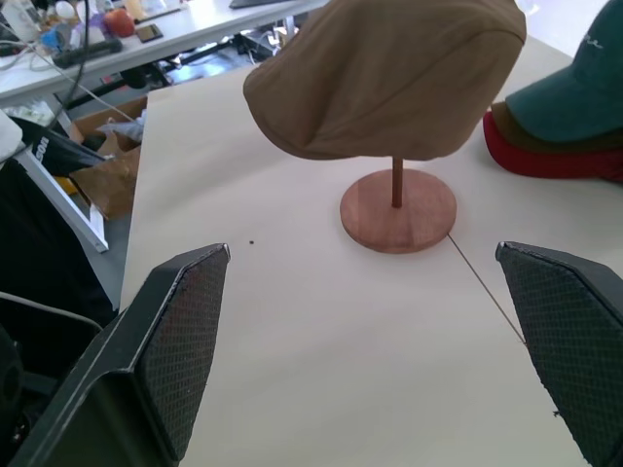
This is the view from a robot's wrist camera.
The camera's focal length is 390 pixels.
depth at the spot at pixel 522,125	49.2 centimetres
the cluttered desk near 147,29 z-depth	128.4 centimetres
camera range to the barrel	Not in frame
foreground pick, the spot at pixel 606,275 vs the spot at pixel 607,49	The spot at pixel 606,275
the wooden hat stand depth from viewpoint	46.5 centimetres
